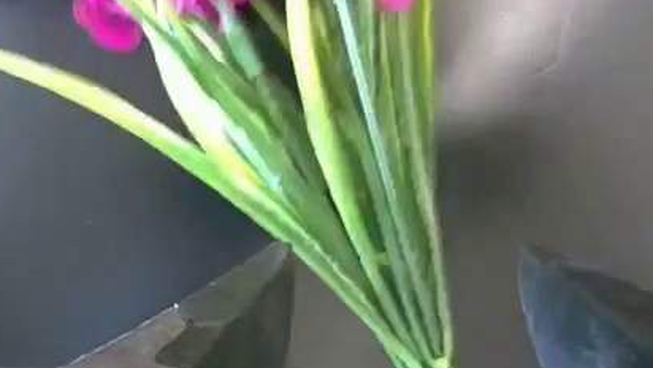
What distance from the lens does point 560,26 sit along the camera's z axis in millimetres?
127

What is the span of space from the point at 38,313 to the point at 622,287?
145mm

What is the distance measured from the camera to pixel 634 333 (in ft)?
0.215

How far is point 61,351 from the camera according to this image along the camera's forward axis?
0.150 meters

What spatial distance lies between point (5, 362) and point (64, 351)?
0.017 meters

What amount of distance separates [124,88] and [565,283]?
4.38 inches

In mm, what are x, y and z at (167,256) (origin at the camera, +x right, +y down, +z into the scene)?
(-43, 20, 143)

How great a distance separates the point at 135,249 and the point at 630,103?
139 mm

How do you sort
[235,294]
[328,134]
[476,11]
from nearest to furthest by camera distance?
[235,294] < [328,134] < [476,11]

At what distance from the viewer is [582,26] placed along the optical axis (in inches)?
5.00

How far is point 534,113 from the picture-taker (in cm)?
13.2

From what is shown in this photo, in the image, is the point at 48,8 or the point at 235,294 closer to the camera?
the point at 235,294

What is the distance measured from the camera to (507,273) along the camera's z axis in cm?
14.3

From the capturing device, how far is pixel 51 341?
15.0 centimetres

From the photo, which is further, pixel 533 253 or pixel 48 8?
pixel 48 8

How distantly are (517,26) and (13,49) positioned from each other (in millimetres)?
127

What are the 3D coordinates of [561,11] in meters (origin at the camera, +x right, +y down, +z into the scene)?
(0.060, -0.044, 0.126)

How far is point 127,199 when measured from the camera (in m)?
0.139

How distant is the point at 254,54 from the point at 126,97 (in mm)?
43

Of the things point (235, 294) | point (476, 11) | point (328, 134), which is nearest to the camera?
point (235, 294)

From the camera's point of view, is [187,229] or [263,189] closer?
[263,189]

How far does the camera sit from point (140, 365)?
0.059m

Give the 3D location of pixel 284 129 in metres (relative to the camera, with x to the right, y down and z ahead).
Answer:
(-0.009, -0.012, 0.111)
